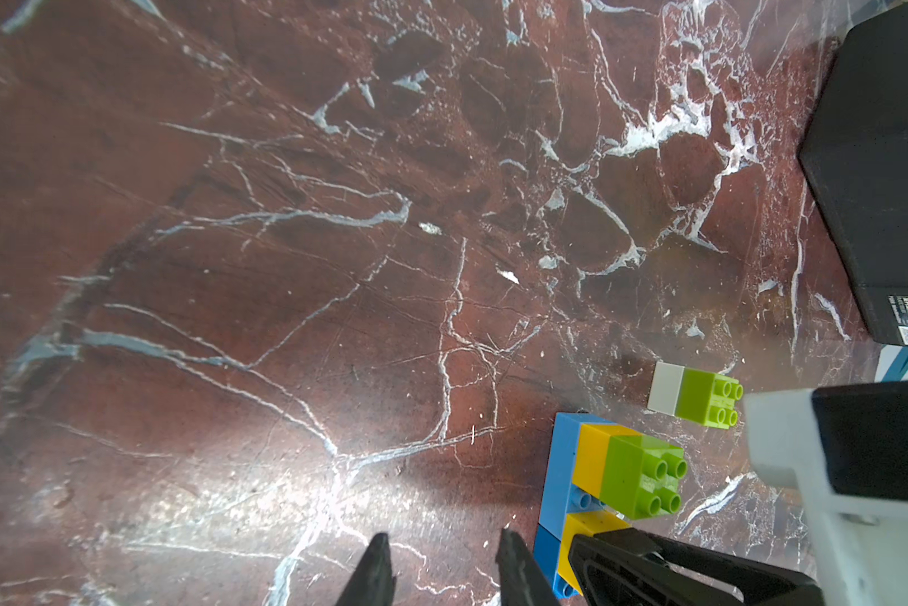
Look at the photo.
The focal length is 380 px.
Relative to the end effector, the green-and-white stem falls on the right.
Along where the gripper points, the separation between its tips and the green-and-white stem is 0.138 metres.
